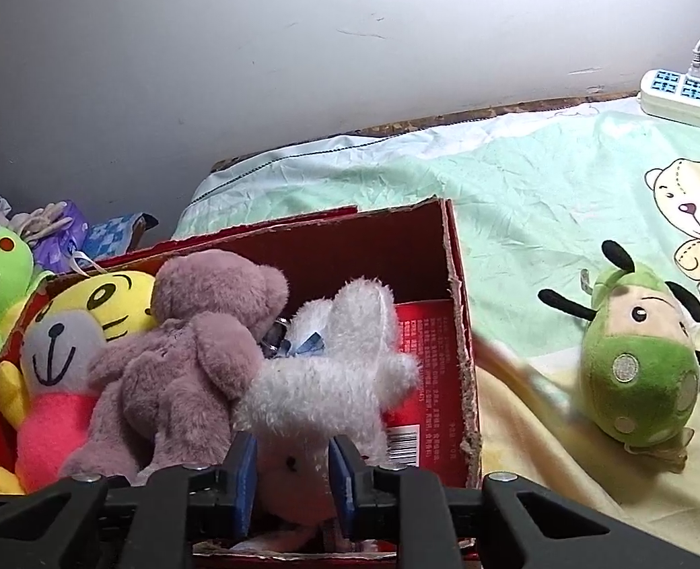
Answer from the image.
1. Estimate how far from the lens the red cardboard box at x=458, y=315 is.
20.5 centimeters
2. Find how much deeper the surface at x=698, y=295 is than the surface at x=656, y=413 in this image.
10.2 centimeters
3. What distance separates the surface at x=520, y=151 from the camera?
52.3 centimeters
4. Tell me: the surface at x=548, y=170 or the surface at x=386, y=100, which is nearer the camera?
the surface at x=548, y=170
